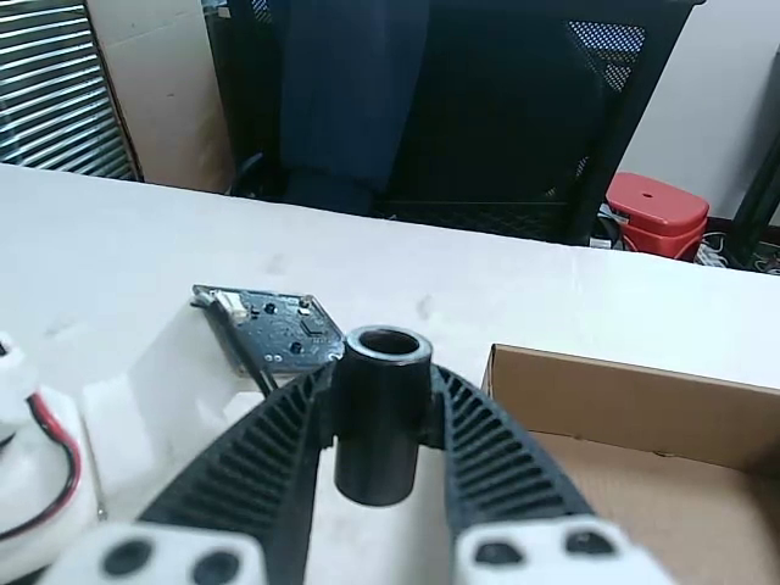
The black sleeve is roughly 21 mm across.
The longest measurement of the black sleeve is around 41 mm.
Between the black sleeve and the cardboard box, the more distant from the lens is the cardboard box.
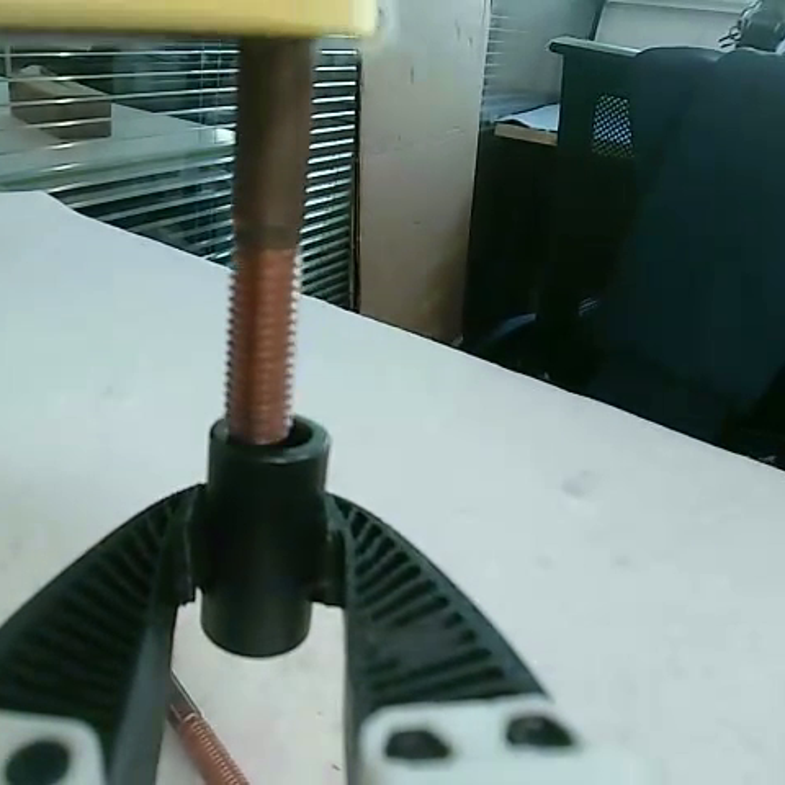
The sleeve is roughly 23 mm across.
